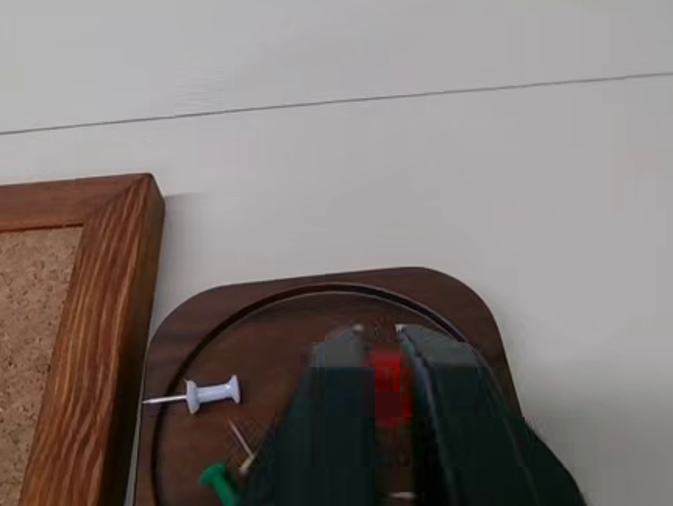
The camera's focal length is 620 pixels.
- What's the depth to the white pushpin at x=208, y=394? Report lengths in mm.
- ~147 millimeters
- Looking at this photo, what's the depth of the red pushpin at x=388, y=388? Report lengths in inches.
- ~3.4 inches
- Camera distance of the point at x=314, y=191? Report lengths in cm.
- ~20.2 centimeters
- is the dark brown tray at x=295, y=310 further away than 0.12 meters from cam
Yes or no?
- Yes
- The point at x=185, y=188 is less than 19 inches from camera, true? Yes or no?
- Yes
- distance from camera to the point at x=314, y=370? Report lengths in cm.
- ~7.7 centimeters
